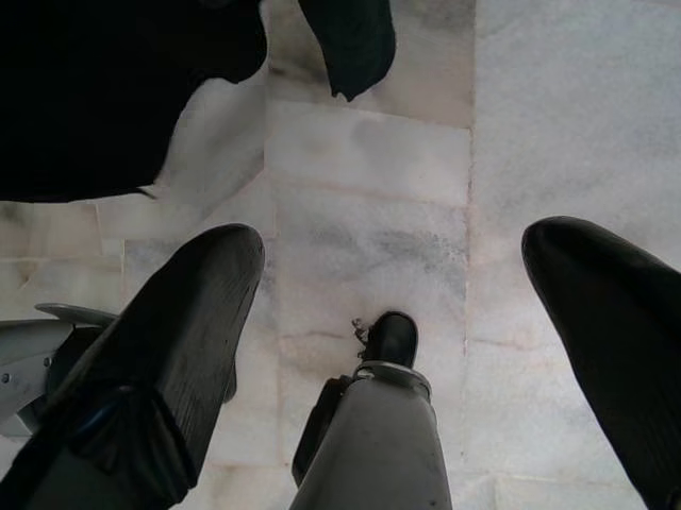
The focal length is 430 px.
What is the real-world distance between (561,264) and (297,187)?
0.568m

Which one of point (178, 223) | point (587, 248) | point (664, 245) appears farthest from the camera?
point (178, 223)

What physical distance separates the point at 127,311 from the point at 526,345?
1.995ft

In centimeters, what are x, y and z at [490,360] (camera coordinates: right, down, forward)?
(21.1, 15.2, 60.0)

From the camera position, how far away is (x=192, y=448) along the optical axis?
7.1 centimetres

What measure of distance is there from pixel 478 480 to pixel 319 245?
40.9 cm

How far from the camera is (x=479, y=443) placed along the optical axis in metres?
0.608

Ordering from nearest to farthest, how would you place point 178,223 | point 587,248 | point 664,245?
point 587,248
point 664,245
point 178,223

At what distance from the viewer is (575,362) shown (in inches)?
3.45

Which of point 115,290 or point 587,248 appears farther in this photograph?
point 115,290

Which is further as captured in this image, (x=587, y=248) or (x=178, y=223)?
(x=178, y=223)

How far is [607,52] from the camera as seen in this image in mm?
571

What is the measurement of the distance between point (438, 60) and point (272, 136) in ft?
0.861

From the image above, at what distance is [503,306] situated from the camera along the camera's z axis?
0.594 meters

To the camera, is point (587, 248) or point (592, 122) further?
point (592, 122)

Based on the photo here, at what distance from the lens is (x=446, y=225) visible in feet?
1.984

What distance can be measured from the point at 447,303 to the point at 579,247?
0.536m

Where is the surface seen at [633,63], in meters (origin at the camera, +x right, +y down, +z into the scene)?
(0.393, -0.254, 0.567)

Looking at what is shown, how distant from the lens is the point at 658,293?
0.067 m

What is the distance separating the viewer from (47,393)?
11.96 inches

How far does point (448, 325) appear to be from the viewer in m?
0.606

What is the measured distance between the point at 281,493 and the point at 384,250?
0.400 meters

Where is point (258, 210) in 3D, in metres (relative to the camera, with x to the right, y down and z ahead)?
(-0.124, -0.063, 0.647)
